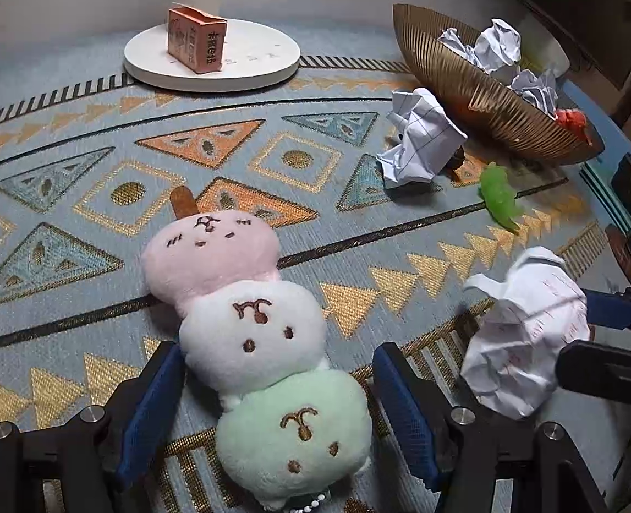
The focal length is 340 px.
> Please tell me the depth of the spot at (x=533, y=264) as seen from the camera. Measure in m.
0.123 m
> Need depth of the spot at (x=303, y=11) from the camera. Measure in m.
0.342 m
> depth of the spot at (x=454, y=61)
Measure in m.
0.213 m
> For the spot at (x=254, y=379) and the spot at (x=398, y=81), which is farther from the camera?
the spot at (x=398, y=81)
